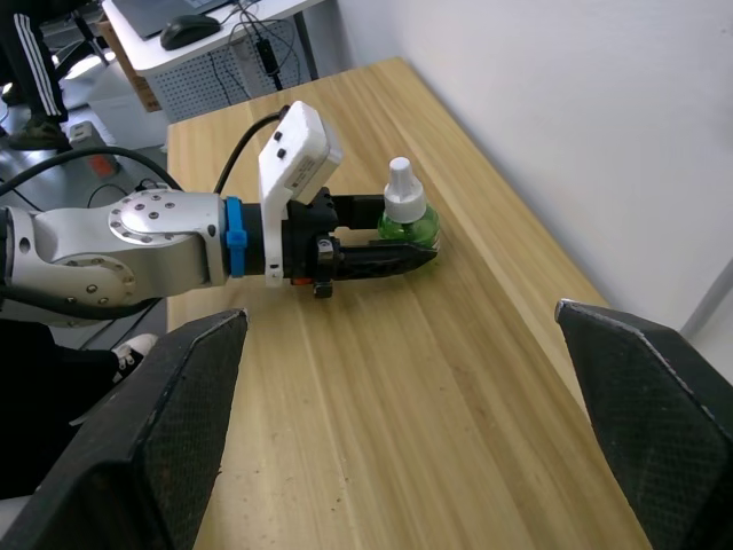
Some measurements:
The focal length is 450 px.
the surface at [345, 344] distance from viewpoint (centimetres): 30.6
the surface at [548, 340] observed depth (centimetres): 28.4
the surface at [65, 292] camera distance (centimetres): 25.2
